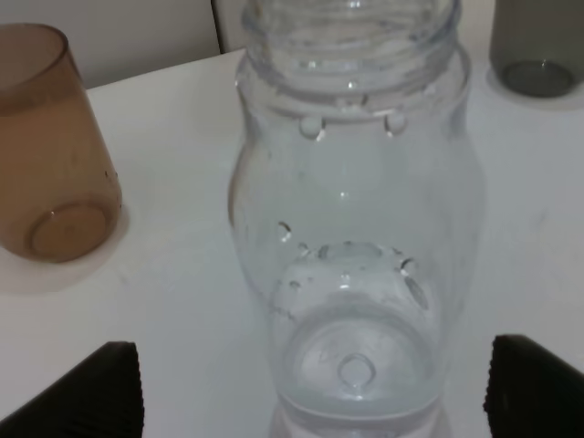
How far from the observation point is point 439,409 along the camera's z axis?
17.6 centimetres

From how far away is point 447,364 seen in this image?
0.19m

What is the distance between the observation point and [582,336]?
0.612 feet

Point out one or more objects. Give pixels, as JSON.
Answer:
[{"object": "amber cup", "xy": [50, 155]}, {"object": "bottle", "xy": [355, 238]}]

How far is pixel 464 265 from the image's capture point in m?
0.22

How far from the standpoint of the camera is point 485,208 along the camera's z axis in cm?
24.4

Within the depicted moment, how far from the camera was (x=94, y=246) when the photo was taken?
254 millimetres
